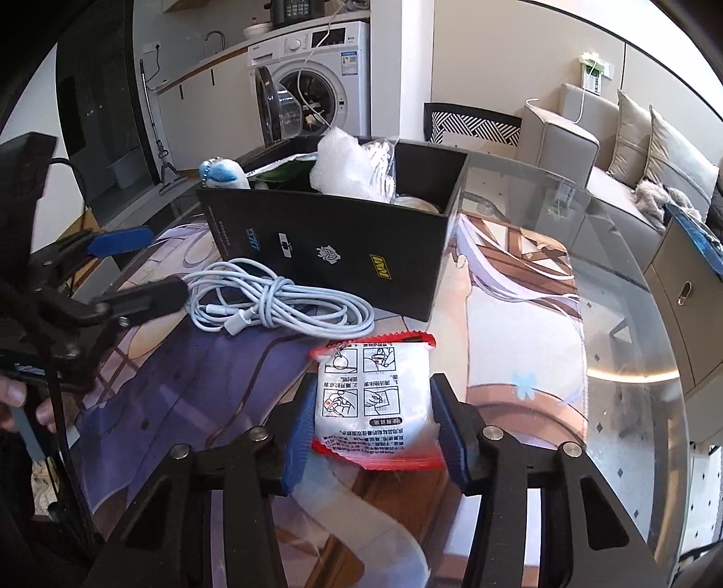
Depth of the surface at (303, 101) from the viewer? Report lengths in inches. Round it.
Approx. 37in
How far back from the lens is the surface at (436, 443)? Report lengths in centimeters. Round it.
Approx. 10cm
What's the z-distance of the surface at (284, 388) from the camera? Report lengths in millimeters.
Approx. 143mm
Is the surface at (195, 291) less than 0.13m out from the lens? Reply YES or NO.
NO
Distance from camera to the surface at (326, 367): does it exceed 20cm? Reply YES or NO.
NO
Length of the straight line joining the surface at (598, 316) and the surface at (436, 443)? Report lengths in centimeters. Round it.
Approx. 19cm
